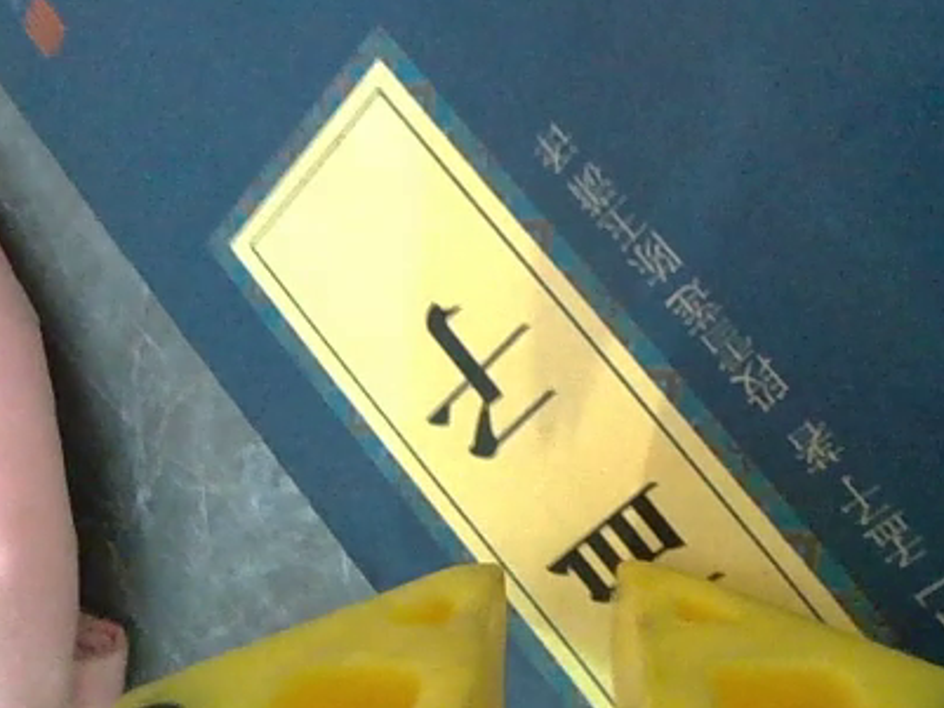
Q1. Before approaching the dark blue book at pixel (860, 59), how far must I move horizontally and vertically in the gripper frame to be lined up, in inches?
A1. 1.1 inches to the right, 2.1 inches up

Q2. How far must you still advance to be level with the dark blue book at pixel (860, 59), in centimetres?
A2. about 1.6 centimetres

